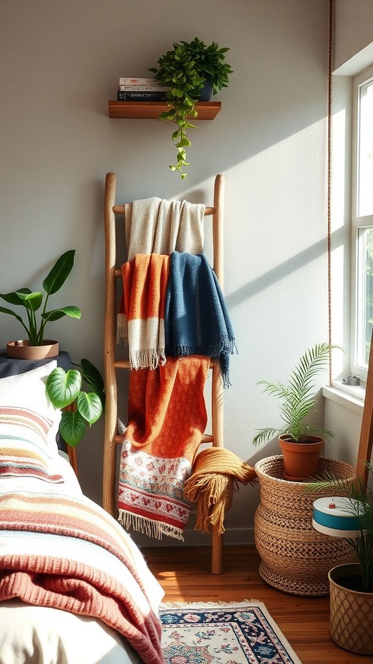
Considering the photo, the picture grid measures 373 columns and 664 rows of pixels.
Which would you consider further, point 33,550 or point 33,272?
point 33,272

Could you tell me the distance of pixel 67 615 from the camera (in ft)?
4.37

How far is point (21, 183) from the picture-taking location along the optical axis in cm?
283

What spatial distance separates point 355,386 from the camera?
287 cm

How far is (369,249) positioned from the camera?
111 inches

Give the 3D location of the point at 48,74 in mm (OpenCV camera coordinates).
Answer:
(-590, -1103, 2803)

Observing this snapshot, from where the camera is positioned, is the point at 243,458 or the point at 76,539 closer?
the point at 76,539

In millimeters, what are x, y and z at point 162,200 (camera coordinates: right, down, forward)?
(-100, -560, 2777)

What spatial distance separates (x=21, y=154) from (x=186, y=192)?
28.9 inches

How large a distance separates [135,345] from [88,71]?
1.20 meters

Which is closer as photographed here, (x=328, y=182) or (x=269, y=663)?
(x=269, y=663)

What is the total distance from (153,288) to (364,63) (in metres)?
1.30

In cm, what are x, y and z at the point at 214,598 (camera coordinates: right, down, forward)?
(11, 101, 248)

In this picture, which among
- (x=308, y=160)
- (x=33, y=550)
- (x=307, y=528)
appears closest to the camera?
(x=33, y=550)

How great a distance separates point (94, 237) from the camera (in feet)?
9.47

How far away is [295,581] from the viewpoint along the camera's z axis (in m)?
2.50

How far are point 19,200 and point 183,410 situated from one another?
3.78ft

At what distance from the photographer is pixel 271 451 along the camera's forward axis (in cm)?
304

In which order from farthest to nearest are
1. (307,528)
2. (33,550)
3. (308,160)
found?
(308,160)
(307,528)
(33,550)

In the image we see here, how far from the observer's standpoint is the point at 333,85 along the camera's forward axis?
291cm

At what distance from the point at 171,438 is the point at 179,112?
1342 mm

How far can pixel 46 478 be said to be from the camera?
2.02 metres

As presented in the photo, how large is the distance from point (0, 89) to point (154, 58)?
67cm
